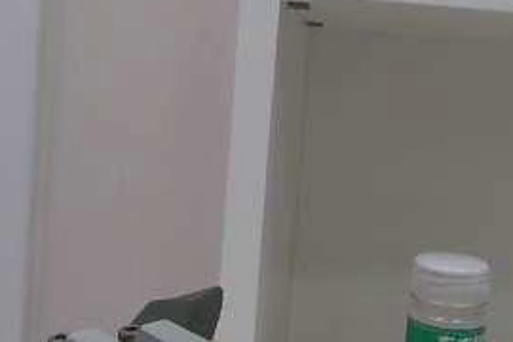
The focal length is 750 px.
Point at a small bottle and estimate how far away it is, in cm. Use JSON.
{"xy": [453, 285], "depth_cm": 36.7}
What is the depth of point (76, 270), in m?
0.602
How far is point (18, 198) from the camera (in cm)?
58.3
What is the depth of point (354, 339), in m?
0.591
